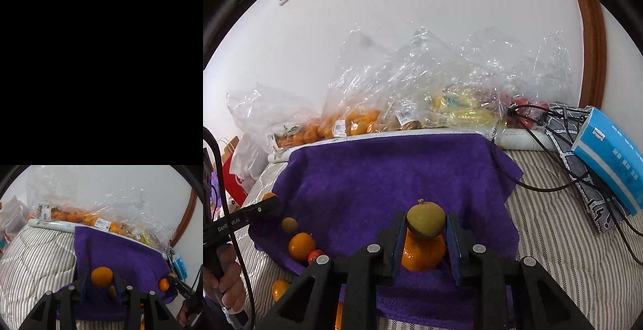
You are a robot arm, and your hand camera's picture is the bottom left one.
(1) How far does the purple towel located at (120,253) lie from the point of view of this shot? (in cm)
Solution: 22.8 centimetres
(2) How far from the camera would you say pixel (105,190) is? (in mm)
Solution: 223 millimetres
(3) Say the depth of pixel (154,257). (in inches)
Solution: 10.6 inches
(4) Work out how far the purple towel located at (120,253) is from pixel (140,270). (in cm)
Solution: 8.0 centimetres
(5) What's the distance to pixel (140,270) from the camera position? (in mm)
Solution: 209 millimetres
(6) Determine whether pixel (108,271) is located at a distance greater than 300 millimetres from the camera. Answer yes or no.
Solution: no
